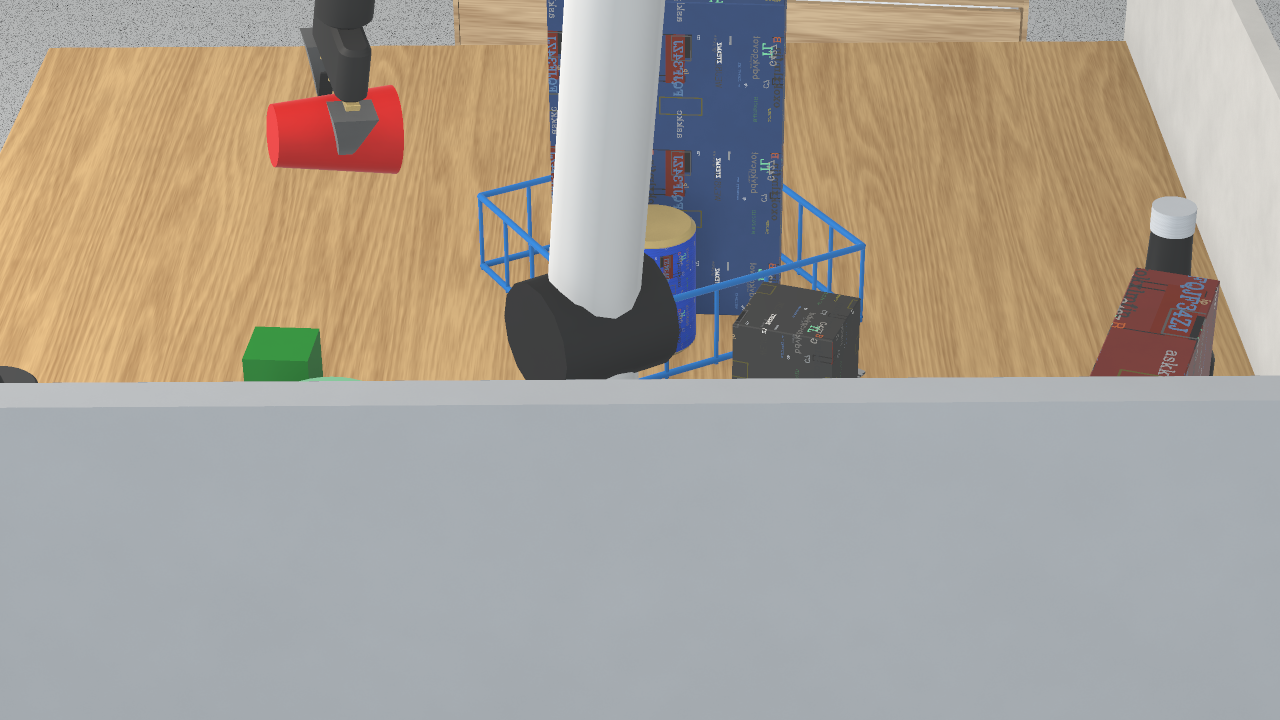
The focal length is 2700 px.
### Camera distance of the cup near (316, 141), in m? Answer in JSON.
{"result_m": 2.31}

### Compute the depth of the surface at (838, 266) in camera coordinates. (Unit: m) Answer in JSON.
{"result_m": 2.37}

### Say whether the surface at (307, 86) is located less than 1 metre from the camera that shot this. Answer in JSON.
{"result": false}

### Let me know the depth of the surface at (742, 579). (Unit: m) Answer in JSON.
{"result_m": 1.16}

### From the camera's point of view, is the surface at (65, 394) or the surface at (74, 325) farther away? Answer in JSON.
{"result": "surface at (74, 325)"}

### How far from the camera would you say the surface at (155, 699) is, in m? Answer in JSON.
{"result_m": 1.19}

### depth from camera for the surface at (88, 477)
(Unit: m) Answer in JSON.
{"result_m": 1.13}

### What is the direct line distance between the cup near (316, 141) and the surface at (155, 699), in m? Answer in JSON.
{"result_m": 1.17}

